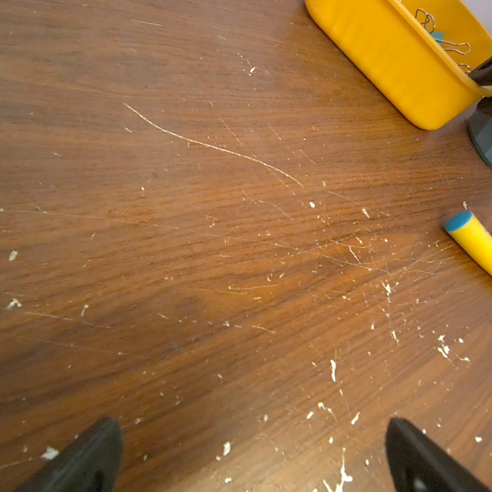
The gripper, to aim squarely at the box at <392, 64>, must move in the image up.
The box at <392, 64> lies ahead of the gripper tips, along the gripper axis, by 30.7 centimeters.
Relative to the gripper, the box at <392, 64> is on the right.
